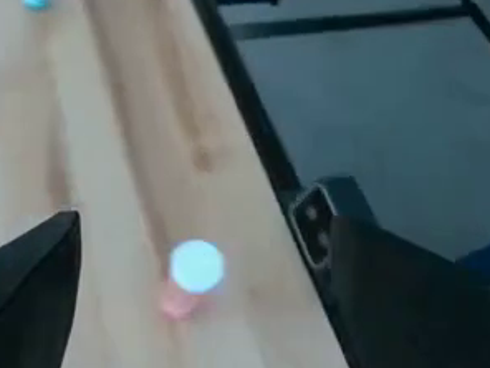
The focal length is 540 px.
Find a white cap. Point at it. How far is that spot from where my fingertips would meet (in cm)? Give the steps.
Where the fingertips would meet: pixel (217, 241), depth ≈ 11.0 cm
White cap: pixel (199, 269), depth ≈ 27.4 cm
Ahead = object depth - fingertip depth = 27.4 - 11.0 = 16.4 cm
Right of the fingertips ≈ 0.6 cm
Down from the fingertips ≈ 4.3 cm
Straight-line distance = sqrt(ahead^2 + right^2 + down^2) = sqrt(16.4^2 + 0.6^2 + 4.3^2) = 17.0 cm
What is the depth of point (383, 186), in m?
1.409
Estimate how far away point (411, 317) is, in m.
0.080
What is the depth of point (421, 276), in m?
0.079
